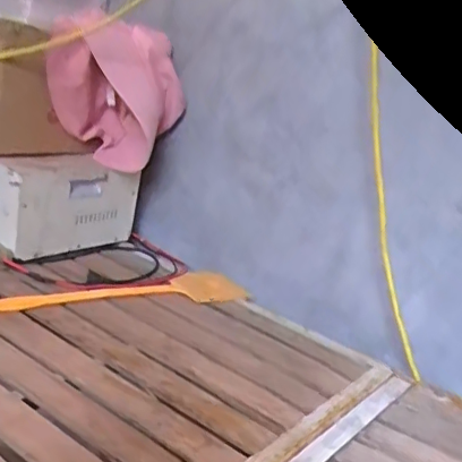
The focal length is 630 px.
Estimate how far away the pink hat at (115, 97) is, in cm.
121.9
